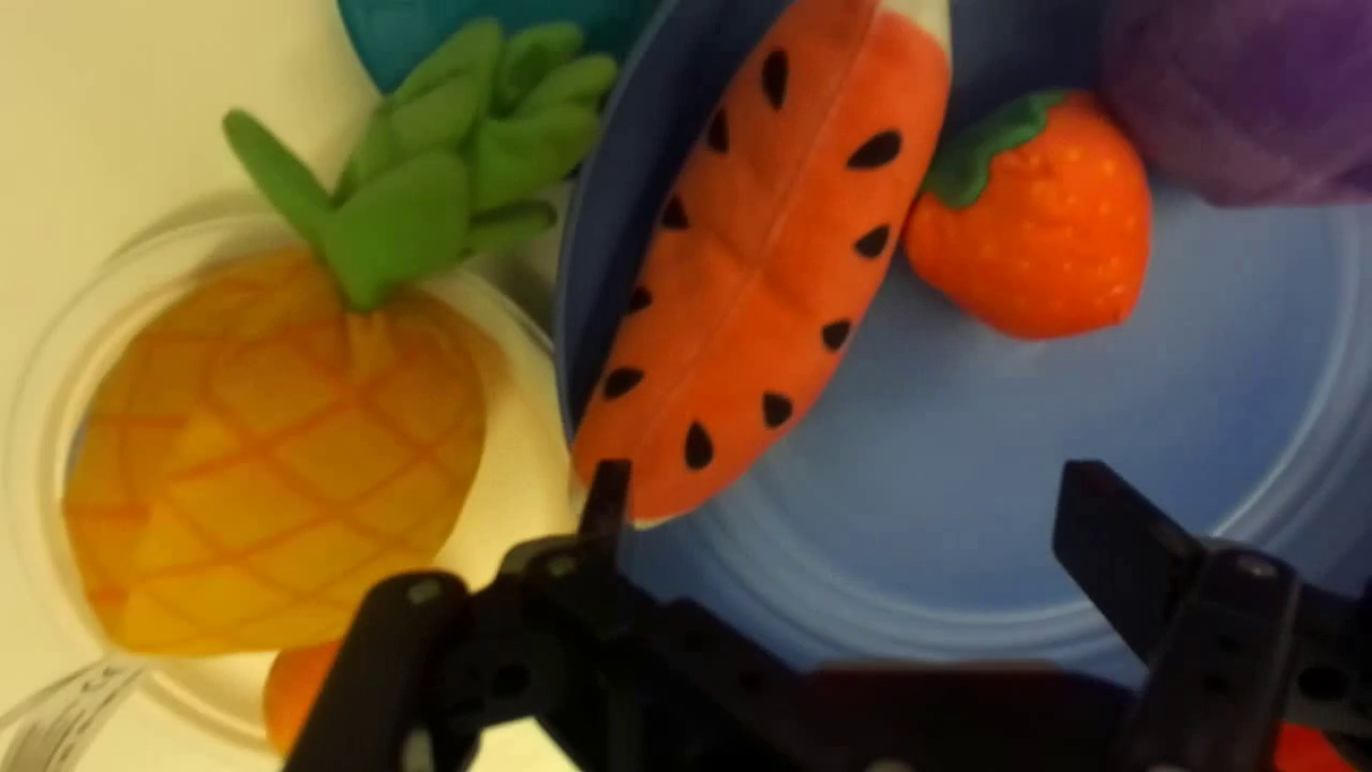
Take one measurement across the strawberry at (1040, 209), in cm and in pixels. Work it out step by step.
True span ≈ 5.5 cm
Edge pixels: (997, 330), (1081, 95)
Span in pixels = √((1081 − 997)² + (330 − 95)²) = 250 px
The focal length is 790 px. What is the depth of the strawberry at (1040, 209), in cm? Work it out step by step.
Distance from the camera = focal length × true span / span in pixels = 790 × 5.5 / 250 = 17.4 cm
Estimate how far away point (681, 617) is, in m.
0.10
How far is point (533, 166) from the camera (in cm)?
16.8
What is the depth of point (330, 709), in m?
0.09
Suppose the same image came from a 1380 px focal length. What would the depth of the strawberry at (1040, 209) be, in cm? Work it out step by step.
Distance from the camera = focal length × true span / span in pixels = 1380 × 5.5 / 250 = 30.4 cm
